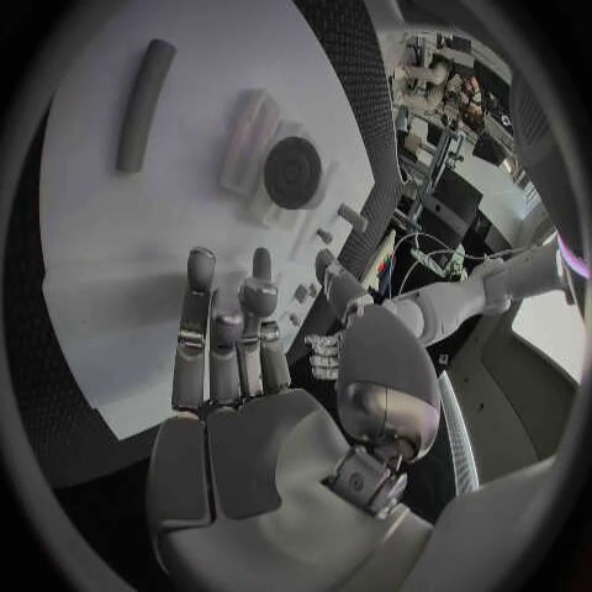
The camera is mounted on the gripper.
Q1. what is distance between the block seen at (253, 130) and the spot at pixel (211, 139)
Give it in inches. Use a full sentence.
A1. The distance of the block seen at (253, 130) from the spot at pixel (211, 139) is about 1.0 inches.

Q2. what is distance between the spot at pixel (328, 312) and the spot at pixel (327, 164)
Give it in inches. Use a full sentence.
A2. The distance of the spot at pixel (328, 312) from the spot at pixel (327, 164) is about 16.3 inches.

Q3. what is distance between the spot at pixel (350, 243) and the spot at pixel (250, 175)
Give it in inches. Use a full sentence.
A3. The distance of the spot at pixel (350, 243) from the spot at pixel (250, 175) is about 11.4 inches.

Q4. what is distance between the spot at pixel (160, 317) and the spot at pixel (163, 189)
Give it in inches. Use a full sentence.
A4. The distance of the spot at pixel (160, 317) from the spot at pixel (163, 189) is about 3.2 inches.

